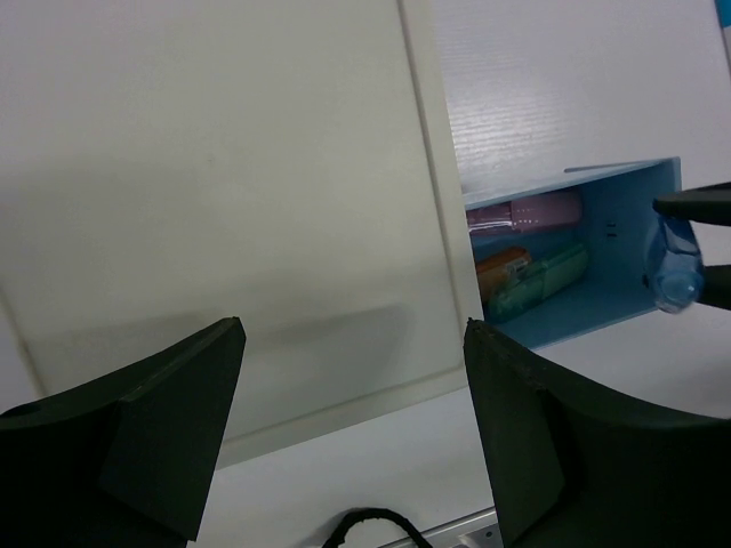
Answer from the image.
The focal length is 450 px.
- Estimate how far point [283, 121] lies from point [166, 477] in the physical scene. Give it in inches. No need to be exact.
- 5 inches
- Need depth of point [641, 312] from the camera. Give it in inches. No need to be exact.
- 9 inches
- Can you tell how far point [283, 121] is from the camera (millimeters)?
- 159 millimeters
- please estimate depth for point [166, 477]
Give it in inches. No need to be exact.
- 4 inches
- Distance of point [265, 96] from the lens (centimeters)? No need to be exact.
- 16 centimeters
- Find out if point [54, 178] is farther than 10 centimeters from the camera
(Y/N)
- Y
